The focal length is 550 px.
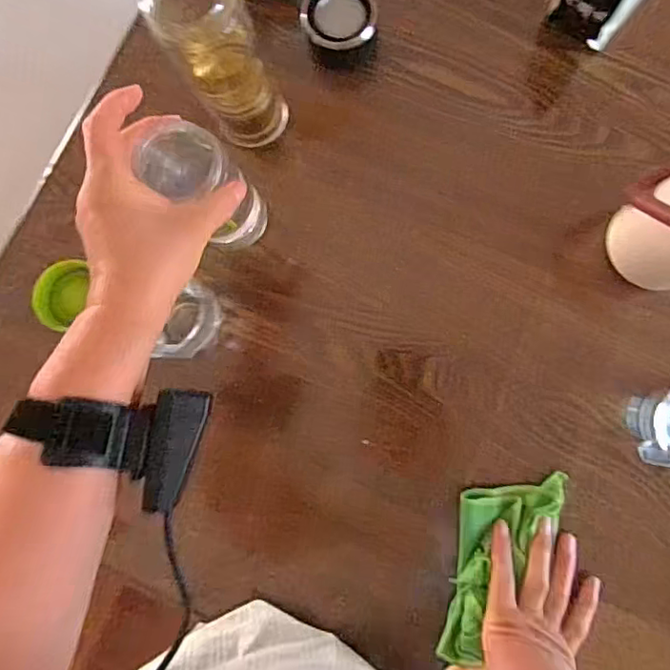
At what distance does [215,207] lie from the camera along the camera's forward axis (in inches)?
14.81

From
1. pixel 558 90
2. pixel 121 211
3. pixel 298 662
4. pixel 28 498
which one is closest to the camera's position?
pixel 28 498

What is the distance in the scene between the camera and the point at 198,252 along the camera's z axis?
1.211ft

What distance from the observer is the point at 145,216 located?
347mm

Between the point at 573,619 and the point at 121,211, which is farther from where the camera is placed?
the point at 573,619

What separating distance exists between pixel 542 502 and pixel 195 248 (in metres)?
0.376

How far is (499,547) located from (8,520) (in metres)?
0.382

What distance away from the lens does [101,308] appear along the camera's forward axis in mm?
344

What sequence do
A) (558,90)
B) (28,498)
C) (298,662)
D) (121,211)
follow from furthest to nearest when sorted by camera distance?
(558,90) → (298,662) → (121,211) → (28,498)

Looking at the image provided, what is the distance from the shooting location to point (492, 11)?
0.554 meters

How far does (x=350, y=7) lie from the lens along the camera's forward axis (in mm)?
512

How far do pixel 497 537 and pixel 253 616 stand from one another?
0.737ft

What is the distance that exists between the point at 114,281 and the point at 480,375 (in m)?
0.384

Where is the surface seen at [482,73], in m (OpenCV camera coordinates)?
(0.168, -0.300, 0.585)

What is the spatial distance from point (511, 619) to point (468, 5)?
1.988 feet

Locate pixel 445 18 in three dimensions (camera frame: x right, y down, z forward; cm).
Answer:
(12.5, -36.1, 57.7)

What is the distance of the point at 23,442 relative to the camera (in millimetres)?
321

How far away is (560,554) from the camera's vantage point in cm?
51.3

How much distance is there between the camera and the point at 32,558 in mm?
304

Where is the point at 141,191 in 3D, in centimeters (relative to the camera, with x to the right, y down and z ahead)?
(-12.0, -9.2, 34.8)

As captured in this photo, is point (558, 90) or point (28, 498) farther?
point (558, 90)

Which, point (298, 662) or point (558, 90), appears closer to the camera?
point (298, 662)

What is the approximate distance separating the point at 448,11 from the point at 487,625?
611 millimetres
